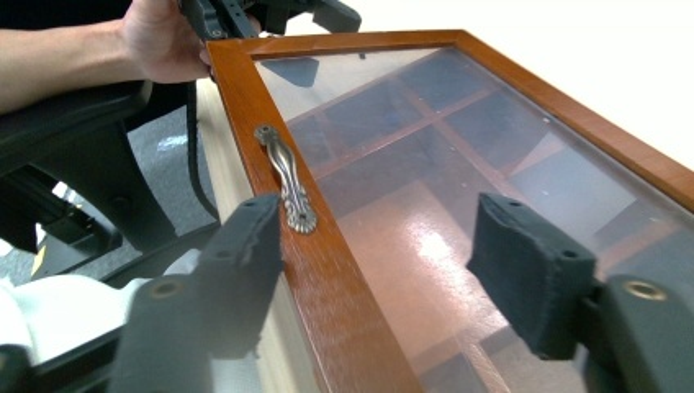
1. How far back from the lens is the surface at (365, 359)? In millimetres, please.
92
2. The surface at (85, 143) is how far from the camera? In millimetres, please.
390
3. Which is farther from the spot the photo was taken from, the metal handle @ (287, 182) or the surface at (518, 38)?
surface at (518, 38)
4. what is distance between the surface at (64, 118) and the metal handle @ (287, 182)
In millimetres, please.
316
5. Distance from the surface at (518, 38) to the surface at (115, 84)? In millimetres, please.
413
